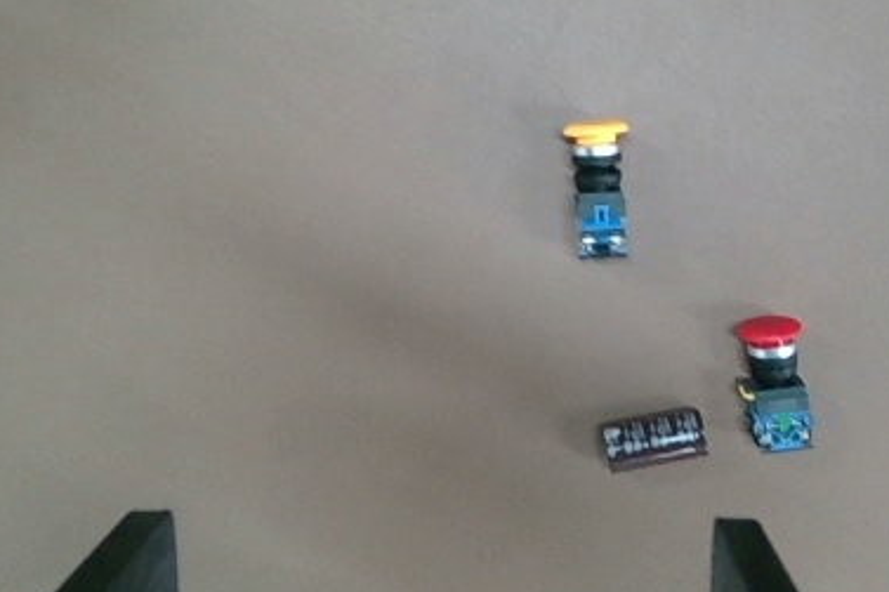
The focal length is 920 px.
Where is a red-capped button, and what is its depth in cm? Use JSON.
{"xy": [767, 333], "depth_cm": 54.5}
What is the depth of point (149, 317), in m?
0.586
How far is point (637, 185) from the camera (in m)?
0.567
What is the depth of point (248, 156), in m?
0.575
